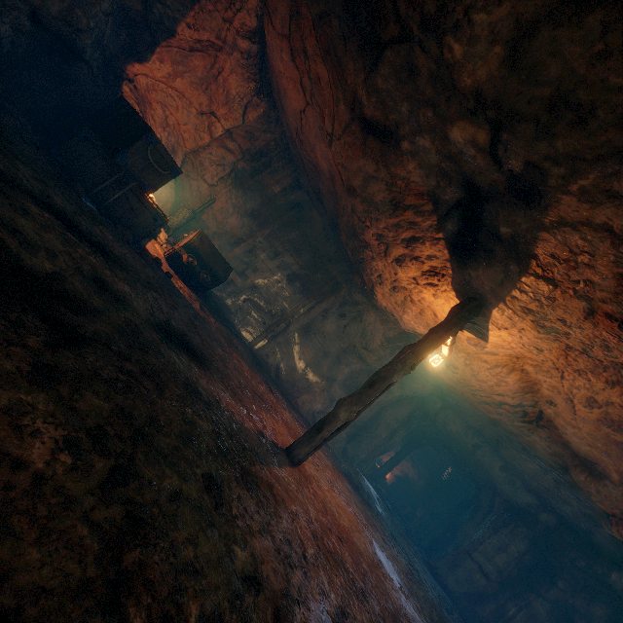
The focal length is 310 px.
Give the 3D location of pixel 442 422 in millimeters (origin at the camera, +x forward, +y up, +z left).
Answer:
(14773, -5286, -6209)

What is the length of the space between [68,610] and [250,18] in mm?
9044

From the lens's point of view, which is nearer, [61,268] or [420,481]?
[61,268]

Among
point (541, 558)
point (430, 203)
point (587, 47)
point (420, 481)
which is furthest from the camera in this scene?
point (420, 481)

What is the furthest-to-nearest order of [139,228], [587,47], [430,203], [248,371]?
[248,371], [139,228], [430,203], [587,47]

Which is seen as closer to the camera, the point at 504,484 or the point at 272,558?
the point at 272,558

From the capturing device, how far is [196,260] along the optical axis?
27.3 ft

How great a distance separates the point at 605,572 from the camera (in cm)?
1015

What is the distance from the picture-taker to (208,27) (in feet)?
23.7

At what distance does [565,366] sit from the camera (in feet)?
20.3

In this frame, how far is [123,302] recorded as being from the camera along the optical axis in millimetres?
3867

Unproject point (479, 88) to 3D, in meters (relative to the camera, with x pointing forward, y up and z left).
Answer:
(3.30, 2.36, -1.78)

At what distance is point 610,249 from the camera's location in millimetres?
3426

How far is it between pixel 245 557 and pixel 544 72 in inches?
187

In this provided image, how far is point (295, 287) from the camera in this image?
13.6m

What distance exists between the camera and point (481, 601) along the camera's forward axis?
1145 centimetres

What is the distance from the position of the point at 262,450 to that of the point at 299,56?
749 centimetres

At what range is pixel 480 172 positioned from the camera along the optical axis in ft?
14.1

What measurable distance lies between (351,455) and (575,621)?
9.20 metres

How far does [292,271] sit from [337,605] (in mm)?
11327

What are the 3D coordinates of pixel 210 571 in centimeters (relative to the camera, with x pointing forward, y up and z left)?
(195, -163, 63)

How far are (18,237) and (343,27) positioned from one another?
495 cm

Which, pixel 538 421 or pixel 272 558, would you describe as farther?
pixel 538 421
